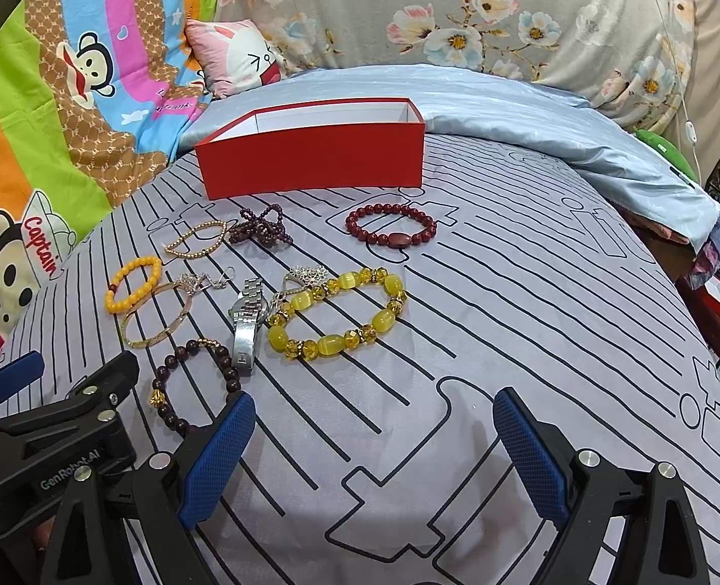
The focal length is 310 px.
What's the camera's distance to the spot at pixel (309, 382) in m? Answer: 0.149
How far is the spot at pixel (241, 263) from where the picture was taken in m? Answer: 0.222
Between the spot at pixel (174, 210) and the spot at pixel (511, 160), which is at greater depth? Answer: spot at pixel (511, 160)
